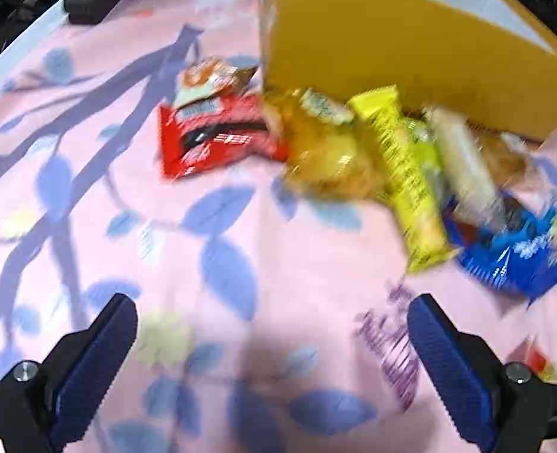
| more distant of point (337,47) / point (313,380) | point (337,47) |
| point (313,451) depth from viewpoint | 15.4 cm |
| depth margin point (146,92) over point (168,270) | 7.7 cm |
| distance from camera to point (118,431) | 14.1 cm |
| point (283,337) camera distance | 18.5 cm |
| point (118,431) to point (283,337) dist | 9.7 cm |
